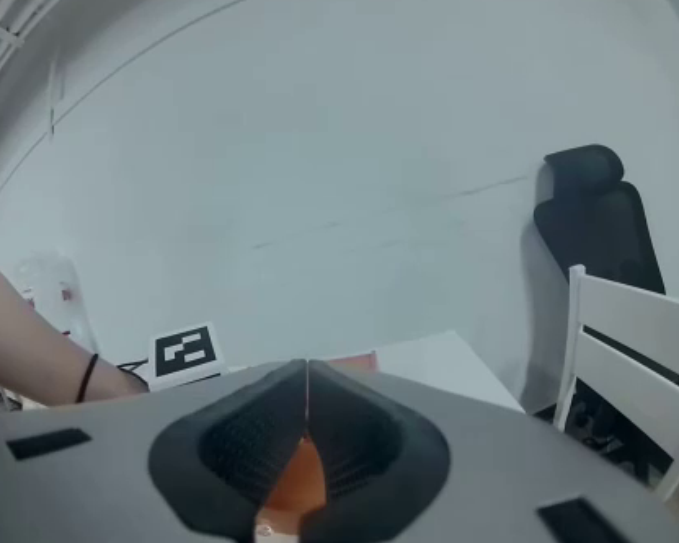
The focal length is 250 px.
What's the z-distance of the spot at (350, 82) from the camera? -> 69.1 centimeters
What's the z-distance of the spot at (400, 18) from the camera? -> 62.8 centimeters
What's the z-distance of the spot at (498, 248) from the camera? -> 77.2 centimeters
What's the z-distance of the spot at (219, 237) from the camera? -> 81.1 centimeters
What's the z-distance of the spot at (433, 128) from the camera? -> 70.9 centimeters
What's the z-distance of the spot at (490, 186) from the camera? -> 73.6 centimeters
